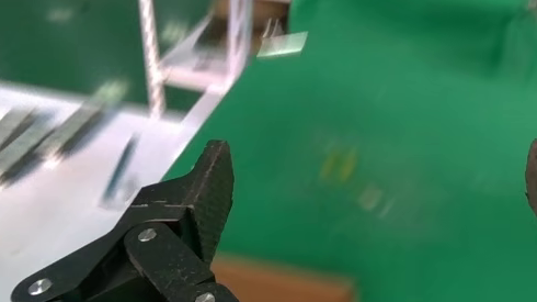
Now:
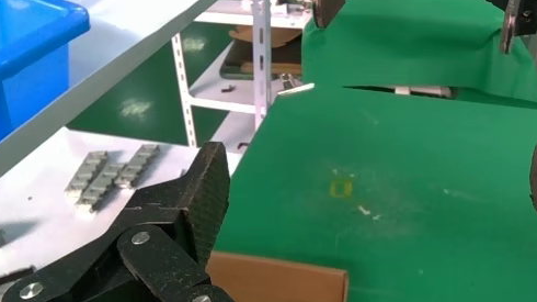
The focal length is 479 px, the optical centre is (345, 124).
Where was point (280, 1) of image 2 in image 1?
out of view
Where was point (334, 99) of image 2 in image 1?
[328, 66]
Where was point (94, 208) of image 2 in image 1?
[1, 181]
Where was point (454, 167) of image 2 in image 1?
[483, 152]
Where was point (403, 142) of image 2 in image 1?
[417, 117]
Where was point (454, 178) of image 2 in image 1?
[485, 165]
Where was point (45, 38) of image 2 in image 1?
out of view
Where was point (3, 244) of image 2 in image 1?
out of view
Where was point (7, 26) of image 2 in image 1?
out of view
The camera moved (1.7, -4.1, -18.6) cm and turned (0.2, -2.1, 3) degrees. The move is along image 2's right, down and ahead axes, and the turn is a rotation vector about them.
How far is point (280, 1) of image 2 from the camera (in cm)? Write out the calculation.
In image 1: out of view, so can't triangulate
Depth ≈ 179.0 cm
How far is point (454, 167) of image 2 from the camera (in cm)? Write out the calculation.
In image 1: (483, 152)
Lens distortion: small
Without the rotation = (483, 152) rotated by (-0.2, 2.1, -3) degrees = (504, 146)
Parallax in x = 504 − 454 = 50 px
Pixels from centre = 504 − 345 = 159 px
Depth = (focal length × move right − pixels from centre × move ahead) ÷ parallax = (479 × 1.7 − 159 × (-18.6)) ÷ 50 = (814.3 − (-2957.4)) ÷ 50 = 3771.7 ÷ 50 = 75.4 cm
